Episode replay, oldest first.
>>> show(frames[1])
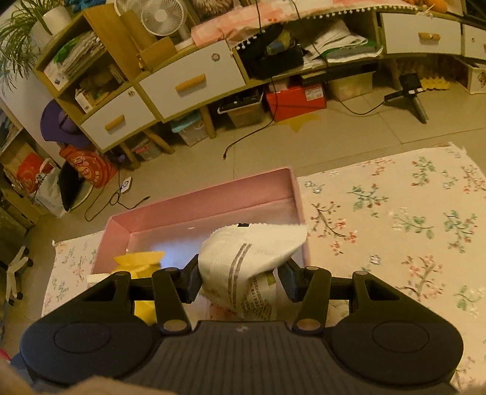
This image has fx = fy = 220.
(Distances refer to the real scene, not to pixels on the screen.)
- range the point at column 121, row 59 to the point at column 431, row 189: 38.0 in
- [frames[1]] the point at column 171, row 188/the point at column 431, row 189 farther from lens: the point at column 171, row 188
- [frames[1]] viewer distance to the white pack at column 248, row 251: 4.4 in
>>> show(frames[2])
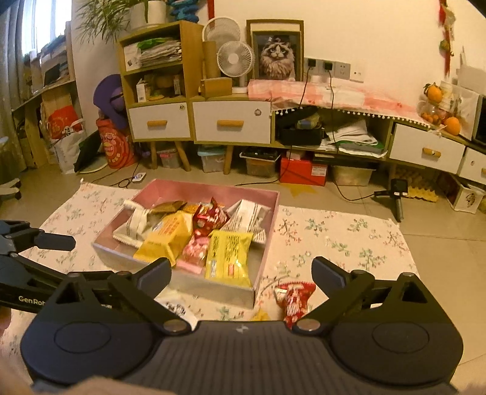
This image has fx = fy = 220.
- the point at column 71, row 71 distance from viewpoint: 46.5 in
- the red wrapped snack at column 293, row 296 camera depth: 9.2 in
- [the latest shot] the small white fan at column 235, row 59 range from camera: 35.3 in
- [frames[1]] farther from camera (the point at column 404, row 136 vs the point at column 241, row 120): the point at column 241, row 120
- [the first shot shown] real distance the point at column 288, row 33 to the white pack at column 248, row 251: 29.9 in
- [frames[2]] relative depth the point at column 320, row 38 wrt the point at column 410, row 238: 4.7 in
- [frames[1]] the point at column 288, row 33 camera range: 22.4 in
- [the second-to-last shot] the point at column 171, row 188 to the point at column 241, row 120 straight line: 16.0 in
